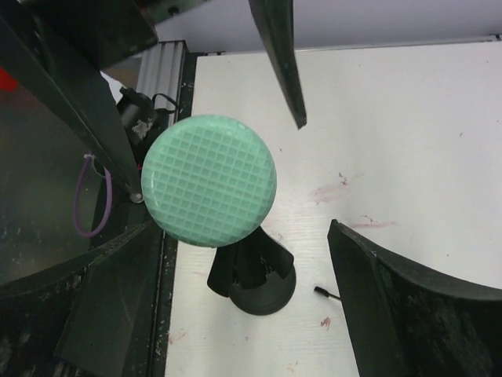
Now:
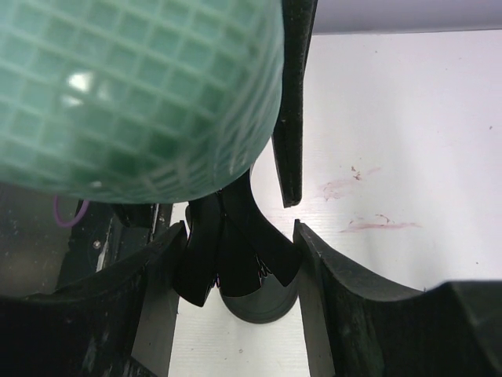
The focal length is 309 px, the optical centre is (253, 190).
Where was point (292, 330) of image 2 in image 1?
[290, 319]
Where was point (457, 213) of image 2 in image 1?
[431, 212]
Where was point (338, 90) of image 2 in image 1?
[325, 103]
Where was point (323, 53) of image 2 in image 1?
[311, 67]
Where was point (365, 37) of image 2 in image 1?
[349, 51]
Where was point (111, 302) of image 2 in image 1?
on the gripper
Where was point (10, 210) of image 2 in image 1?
[33, 222]
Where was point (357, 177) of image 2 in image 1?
[344, 183]
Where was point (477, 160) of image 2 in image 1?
[448, 164]
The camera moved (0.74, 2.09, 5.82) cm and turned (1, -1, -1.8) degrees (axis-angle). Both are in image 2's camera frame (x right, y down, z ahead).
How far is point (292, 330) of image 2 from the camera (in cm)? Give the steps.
Match in image 1: (290, 319)
Lens distortion: small
With the camera's turn undone = (290, 319) rotated by (-1, 1, 1.8) degrees = (292, 327)
Disparity in y = 327 - 330 = -3 px, too small to triangulate
Depth ≈ 39.2 cm
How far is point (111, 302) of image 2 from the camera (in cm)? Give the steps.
Match in image 1: it moves with the camera, so can't triangulate
Depth ≈ 6.8 cm
